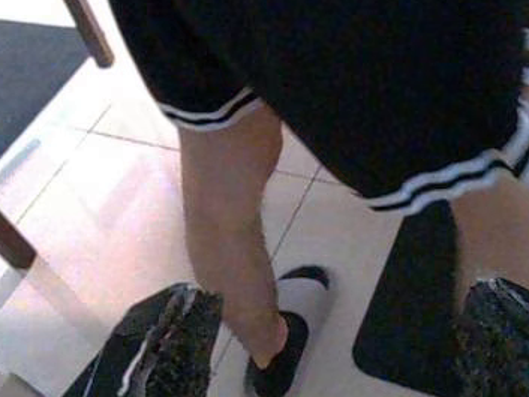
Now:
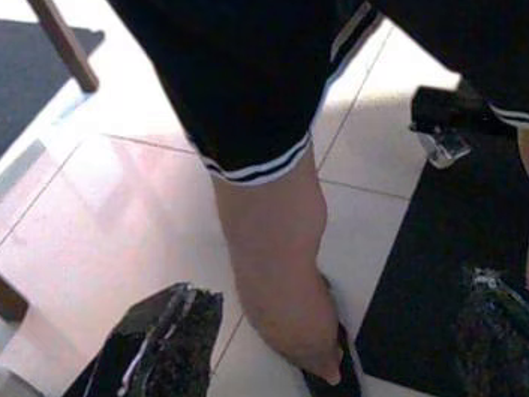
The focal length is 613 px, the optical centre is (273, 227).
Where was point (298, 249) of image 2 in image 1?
moved
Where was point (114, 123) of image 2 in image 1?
[115, 123]
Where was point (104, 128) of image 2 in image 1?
[104, 128]
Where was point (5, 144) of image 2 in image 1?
[4, 144]
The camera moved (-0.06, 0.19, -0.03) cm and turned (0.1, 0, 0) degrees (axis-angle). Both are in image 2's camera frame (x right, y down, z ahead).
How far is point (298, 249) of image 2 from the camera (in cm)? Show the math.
In image 1: it moved, so can't triangulate
Depth ≈ 55.5 cm
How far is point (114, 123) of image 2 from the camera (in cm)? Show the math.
In image 1: (115, 123)
Lens distortion: small
With the camera's turn undone = (115, 123) rotated by (-0.1, 0, 0) degrees = (115, 124)
Shift in x = 115 - 114 = 1 px, too small to triangulate
Depth ≈ 126.1 cm
